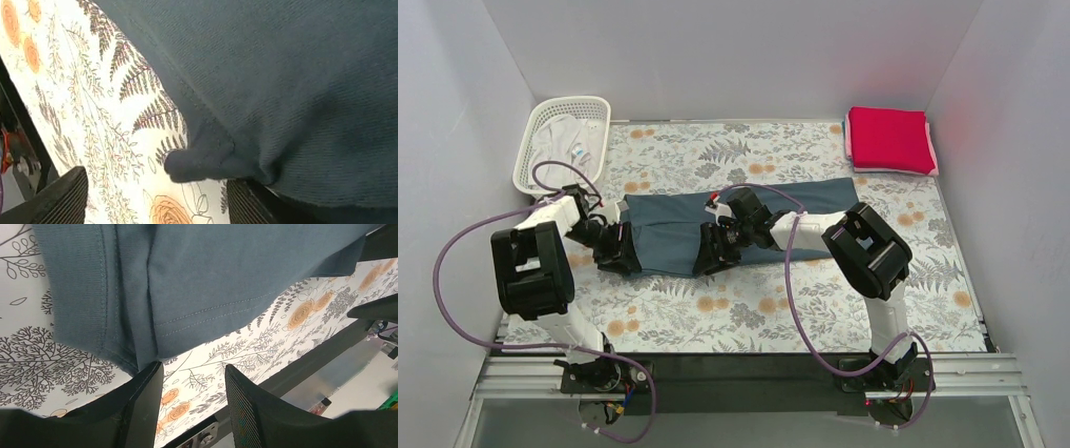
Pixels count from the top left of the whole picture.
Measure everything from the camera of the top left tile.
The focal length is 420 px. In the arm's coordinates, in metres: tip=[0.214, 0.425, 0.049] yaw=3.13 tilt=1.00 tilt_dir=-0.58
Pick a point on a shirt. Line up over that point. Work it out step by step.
Shirt: at (208, 163)
Where the gripper would land: (177, 167)
Offset right in the picture ≈ 0.019 m
Offset up in the picture ≈ 0.012 m
Picture right, in the arm's axes = (cos(yaw), sin(yaw)) = (cos(3.13), sin(3.13)) = (-1.000, 0.012)
Picture up, in the arm's axes = (-sin(yaw), cos(yaw)) = (-0.012, -1.000)
Move = offset right × picture right + offset up × picture up = 0.019 × (-1.000, 0.012) + 0.012 × (-0.012, -1.000) = (-0.019, -0.012) m
Goal = tip + move = (0.214, 0.425) + (-0.019, -0.012) = (0.195, 0.413) m
Length of the move = √((-0.019)² + (-0.012)²) = 0.022 m
Lined up before the move (within 0.02 m)? 0.022 ≥ 0.02, so no
